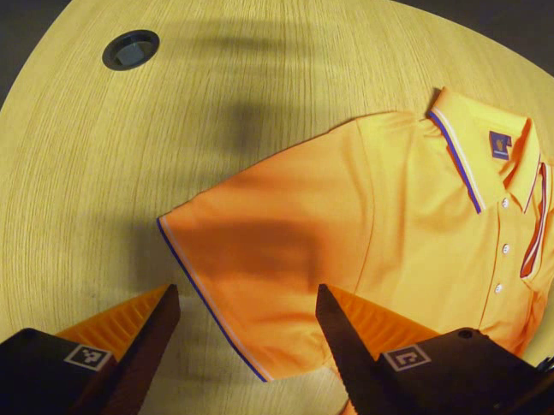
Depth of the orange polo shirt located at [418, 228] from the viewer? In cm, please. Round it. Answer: Measured from the camera, the orange polo shirt located at [418, 228] is 22 cm away.
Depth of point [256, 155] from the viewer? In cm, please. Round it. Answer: Measured from the camera, point [256, 155] is 21 cm away.
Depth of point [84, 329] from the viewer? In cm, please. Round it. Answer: Measured from the camera, point [84, 329] is 8 cm away.
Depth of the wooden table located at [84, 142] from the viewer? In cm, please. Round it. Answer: Measured from the camera, the wooden table located at [84, 142] is 19 cm away.
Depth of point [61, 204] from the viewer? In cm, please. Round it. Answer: Measured from the camera, point [61, 204] is 18 cm away.
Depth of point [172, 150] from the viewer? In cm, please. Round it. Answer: Measured from the camera, point [172, 150] is 20 cm away.
